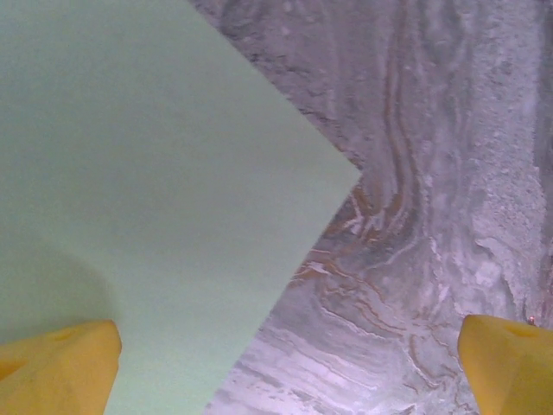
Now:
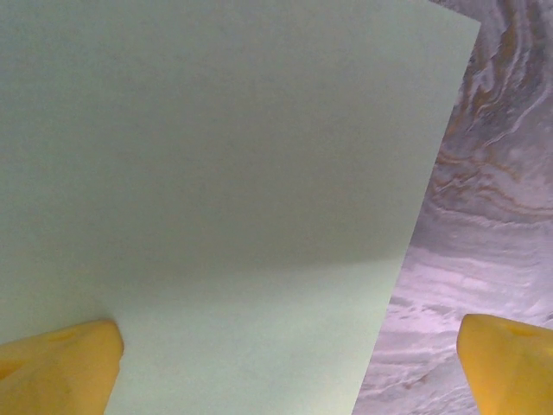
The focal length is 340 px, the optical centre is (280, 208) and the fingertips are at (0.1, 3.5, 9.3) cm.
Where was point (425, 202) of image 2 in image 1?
[314, 299]
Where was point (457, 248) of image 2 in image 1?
[329, 345]
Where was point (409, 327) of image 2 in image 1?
[273, 407]
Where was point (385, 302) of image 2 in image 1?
[261, 379]
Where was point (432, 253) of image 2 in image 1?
[309, 344]
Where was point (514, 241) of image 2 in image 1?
[371, 349]
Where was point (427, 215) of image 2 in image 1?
[313, 311]
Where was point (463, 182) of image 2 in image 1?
[345, 292]
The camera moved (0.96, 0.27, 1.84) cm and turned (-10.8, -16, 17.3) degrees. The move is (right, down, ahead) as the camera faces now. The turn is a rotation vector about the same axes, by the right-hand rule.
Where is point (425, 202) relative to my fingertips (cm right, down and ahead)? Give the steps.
Match in image 1: (314, 299)
Lens distortion: small
With the camera's turn undone = (314, 299) rotated by (10.8, 16, -17.3) degrees = (429, 208)
Disparity in y = 208 - 202 = 6 px, too small to triangulate
Depth by eye ~ 11.1 cm
Right of the camera = (x - centre x) * depth / focal length = (425 - 280) * 11.1 / 340 = 4.7 cm
Down from the camera = (y - centre y) * depth / focal length = (202 - 208) * 11.1 / 340 = -0.2 cm
From the fingertips = (right, down, depth) - fingertips = (4.7, -0.2, 11.1) - (0.1, 3.5, 9.3) = (4.6, -3.7, 1.8) cm
Is that point where the fingertips would close? no
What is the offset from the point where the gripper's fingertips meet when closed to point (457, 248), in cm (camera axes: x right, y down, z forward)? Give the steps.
Match in image 1: (329, 345)
Lens distortion: small
With the camera's turn undone = (329, 345) rotated by (10.8, 16, -17.3) degrees = (458, 249)
Disparity in x = 458 - 457 = 1 px, too small to triangulate
Depth by eye ~ 12.1 cm
Right of the camera = (x - centre x) * depth / focal length = (457 - 280) * 12.1 / 340 = 6.3 cm
Down from the camera = (y - centre y) * depth / focal length = (248 - 208) * 12.1 / 340 = 1.4 cm
From the fingertips = (right, down, depth) - fingertips = (6.3, 1.4, 12.1) - (0.1, 3.5, 9.3) = (6.2, -2.1, 2.8) cm
Is that point where the fingertips would close? no
